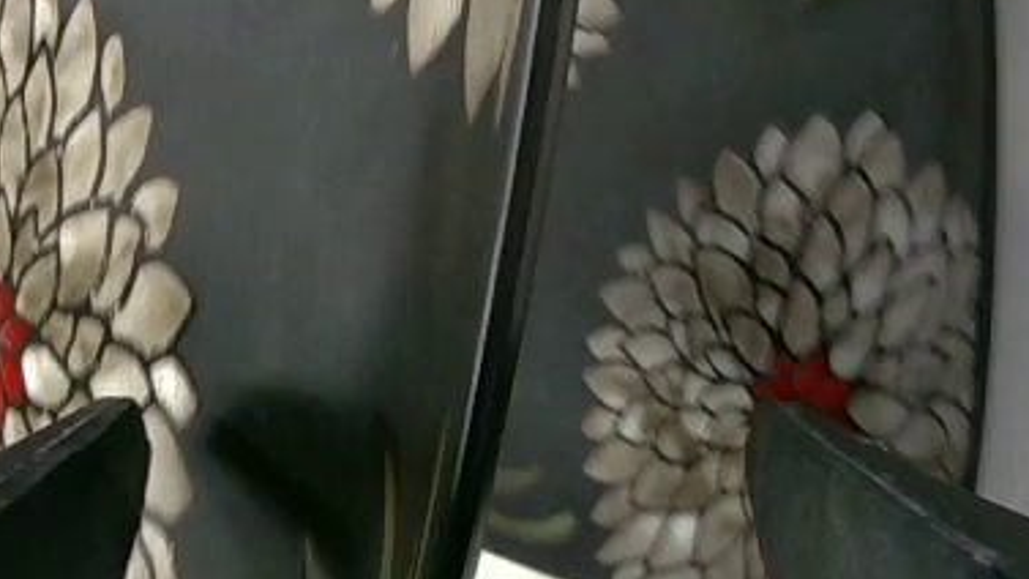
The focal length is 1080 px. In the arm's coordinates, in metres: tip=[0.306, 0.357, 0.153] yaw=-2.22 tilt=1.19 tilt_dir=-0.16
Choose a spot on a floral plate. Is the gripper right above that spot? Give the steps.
Floral plate: pixel (768, 206)
Going straight down, the gripper lands at: (441, 422)
Offset right in the picture ≈ -0.039 m, after correcting for the viewing angle (in raw pixels, the point is right of the landing spot)
Offset up in the picture ≈ 0.050 m
Picture right, in the arm's axes = (cos(yaw), sin(yaw)) = (cos(-2.22), sin(-2.22)) = (-0.605, -0.797)
Picture up, in the arm's axes = (-sin(yaw), cos(yaw)) = (0.797, -0.605)
Move = offset right × picture right + offset up × picture up = -0.039 × (-0.605, -0.797) + 0.050 × (0.797, -0.605) = (0.063, 0.001) m
New position = tip + move = (0.306, 0.357) + (0.063, 0.001) = (0.369, 0.358) m
Length of the move = √(0.063² + 0.001²) = 0.063 m
Lined up (within 0.02 m)? 0.063 ≥ 0.02, so no
